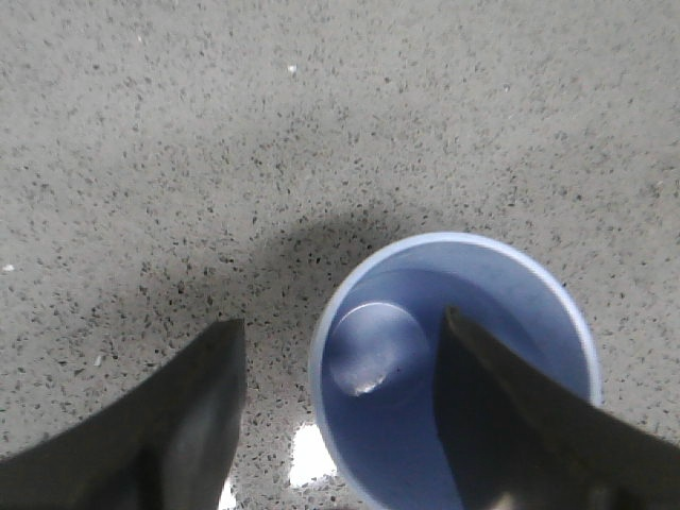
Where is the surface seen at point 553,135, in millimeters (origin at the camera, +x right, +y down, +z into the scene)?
(111, -50, 273)

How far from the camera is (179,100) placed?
0.252 metres

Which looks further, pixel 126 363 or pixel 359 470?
pixel 126 363

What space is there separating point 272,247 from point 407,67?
11.7 centimetres

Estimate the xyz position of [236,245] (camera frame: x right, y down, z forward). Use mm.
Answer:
(-49, 7, 242)

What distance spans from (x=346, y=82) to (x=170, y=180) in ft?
0.326

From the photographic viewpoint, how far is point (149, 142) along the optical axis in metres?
0.246

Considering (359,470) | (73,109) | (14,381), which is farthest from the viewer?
(73,109)

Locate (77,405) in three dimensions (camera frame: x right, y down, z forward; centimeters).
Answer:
(-11.1, 7.3, 22.1)

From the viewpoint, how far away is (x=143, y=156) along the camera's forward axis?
0.801 feet

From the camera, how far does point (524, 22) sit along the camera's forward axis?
28.5cm

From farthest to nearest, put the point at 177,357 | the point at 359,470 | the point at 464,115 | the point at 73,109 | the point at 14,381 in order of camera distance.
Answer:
the point at 464,115 > the point at 73,109 > the point at 14,381 > the point at 359,470 > the point at 177,357

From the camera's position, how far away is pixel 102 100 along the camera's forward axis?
0.247 m

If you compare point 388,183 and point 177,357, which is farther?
point 388,183

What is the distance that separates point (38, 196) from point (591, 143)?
0.888 ft

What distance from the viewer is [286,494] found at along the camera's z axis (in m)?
0.225

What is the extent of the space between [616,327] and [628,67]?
14.2cm

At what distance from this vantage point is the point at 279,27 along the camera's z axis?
26.6 centimetres

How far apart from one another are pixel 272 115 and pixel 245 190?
4.0 cm

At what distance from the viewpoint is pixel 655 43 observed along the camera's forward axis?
0.293 meters

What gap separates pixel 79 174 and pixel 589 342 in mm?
217

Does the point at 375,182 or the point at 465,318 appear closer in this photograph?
the point at 465,318

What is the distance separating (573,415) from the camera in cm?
7.6
